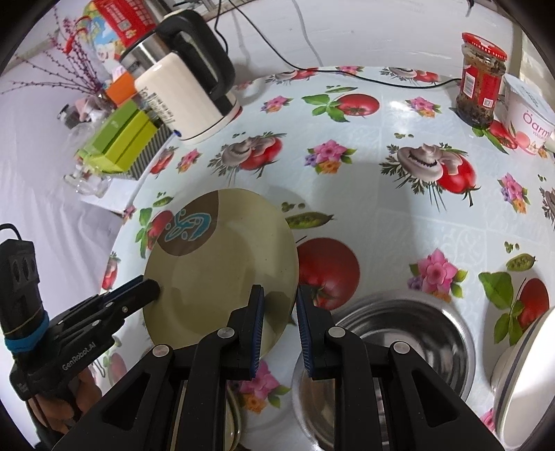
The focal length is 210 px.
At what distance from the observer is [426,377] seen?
1.81 inches

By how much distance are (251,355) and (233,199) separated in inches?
4.78

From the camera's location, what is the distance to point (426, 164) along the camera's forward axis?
18.1 centimetres

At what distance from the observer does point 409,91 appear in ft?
0.765

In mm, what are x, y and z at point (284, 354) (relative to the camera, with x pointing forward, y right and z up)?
(163, 7, -101)

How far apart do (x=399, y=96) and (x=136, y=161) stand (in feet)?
1.735

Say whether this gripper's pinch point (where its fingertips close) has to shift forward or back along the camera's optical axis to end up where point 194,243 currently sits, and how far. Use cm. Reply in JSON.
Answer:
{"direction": "forward", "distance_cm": 4.3}

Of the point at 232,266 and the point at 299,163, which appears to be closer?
the point at 232,266

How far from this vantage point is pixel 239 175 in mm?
269

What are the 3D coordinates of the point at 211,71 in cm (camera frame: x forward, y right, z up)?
(26.3, -10.8, 27.3)

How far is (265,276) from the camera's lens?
0.134 meters

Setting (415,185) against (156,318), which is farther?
(415,185)

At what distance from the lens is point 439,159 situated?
6.98 inches

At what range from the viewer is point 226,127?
34.2 cm

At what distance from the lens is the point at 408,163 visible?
18.9 centimetres

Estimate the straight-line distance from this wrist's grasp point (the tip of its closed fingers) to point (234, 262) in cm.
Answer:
4.3

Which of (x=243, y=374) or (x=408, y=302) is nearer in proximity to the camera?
(x=243, y=374)

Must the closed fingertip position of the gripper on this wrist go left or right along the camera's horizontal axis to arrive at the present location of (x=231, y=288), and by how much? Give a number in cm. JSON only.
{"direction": "left", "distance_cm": 3.3}

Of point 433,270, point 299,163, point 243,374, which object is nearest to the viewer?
point 243,374

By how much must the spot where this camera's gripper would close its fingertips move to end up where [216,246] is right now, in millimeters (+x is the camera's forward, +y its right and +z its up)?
(35, -49, 28)

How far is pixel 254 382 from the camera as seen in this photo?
0.524 feet

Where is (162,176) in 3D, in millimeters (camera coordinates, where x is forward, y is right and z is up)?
(354, -218, 114)

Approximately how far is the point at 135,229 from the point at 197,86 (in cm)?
26.7

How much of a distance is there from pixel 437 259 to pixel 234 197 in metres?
0.179

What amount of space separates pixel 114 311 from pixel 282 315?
12.7 centimetres

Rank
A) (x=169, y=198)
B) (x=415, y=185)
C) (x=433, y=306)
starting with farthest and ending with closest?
(x=169, y=198)
(x=415, y=185)
(x=433, y=306)
